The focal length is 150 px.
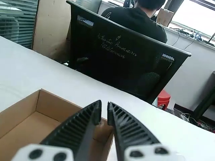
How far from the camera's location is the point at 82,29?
58.7cm

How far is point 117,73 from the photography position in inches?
24.61

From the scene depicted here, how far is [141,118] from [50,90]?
0.806ft

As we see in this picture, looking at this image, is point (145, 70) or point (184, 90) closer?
point (145, 70)

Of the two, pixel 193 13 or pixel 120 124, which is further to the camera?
pixel 193 13

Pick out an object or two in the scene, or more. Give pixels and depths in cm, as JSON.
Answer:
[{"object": "office chair", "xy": [127, 63], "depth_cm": 58.8}, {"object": "box", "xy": [30, 115], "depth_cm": 29.4}]

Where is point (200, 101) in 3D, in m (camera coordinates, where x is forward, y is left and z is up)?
(1.754, -1.092, -0.261)

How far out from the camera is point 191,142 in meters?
0.371

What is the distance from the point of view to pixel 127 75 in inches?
24.17

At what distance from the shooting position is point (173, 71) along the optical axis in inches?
21.28

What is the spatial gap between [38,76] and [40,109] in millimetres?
159

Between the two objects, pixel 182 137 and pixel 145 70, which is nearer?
pixel 182 137

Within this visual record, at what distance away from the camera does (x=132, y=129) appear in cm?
9.5

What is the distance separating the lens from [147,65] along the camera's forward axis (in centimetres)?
56.6

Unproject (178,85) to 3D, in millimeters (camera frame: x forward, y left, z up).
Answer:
(1763, -843, -77)

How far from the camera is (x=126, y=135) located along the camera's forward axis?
0.294ft

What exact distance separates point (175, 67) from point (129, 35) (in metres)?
0.194

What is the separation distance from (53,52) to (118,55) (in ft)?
2.388
